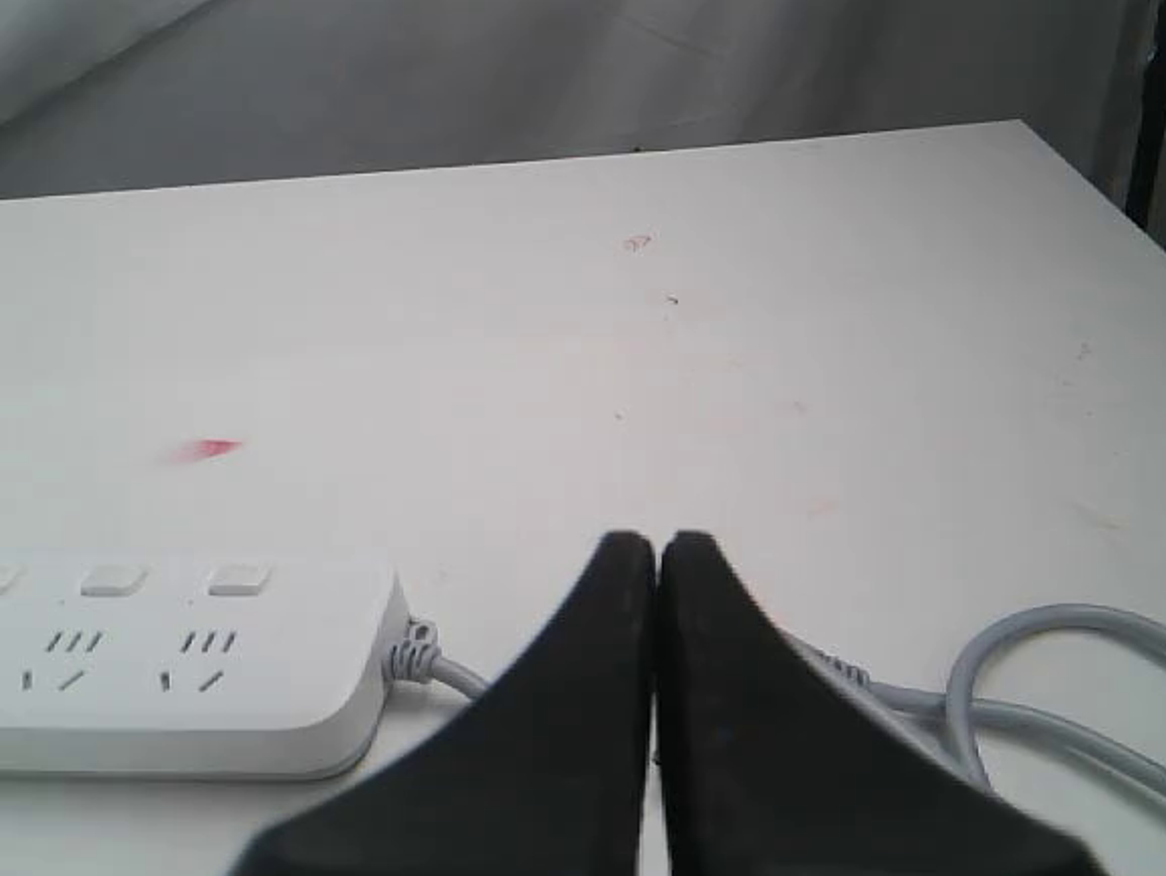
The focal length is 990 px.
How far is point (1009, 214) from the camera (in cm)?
57.5
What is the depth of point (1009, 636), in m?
0.32
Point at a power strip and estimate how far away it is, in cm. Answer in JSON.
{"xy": [172, 669], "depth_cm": 29.9}
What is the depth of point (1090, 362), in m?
0.45
